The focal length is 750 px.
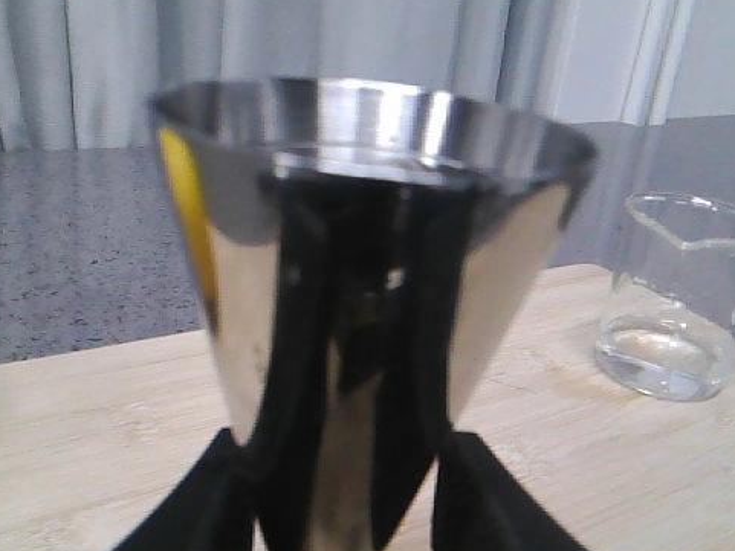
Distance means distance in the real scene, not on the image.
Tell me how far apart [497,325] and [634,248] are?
0.198 m

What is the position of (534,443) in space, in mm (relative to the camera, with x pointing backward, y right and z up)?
(-229, 50, -51)

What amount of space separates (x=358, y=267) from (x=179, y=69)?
55.9 centimetres

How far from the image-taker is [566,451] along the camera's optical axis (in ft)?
0.748

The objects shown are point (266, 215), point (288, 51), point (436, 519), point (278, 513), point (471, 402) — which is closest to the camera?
point (266, 215)

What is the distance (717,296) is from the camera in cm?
24.9

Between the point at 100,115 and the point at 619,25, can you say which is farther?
the point at 619,25

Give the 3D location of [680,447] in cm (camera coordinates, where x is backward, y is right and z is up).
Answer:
(-23.6, 9.6, -5.3)

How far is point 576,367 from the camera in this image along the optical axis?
0.911 feet

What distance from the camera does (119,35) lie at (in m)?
0.530

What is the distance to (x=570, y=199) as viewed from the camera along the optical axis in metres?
0.069

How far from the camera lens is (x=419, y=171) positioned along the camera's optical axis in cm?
10.5

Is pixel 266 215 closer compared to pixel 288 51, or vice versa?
pixel 266 215

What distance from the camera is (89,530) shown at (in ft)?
0.580

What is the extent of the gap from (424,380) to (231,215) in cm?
2.5

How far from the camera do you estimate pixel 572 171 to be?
0.068 m

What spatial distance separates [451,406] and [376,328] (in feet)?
0.061

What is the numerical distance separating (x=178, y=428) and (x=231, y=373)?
0.147m

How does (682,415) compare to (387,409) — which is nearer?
(387,409)

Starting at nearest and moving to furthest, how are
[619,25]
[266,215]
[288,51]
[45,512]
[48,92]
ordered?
[266,215], [45,512], [48,92], [288,51], [619,25]

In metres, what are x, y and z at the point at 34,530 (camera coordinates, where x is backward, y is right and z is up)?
(-0.175, -0.077, -0.059)

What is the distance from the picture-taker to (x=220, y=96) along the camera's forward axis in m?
0.088

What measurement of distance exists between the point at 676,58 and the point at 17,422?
2.756ft
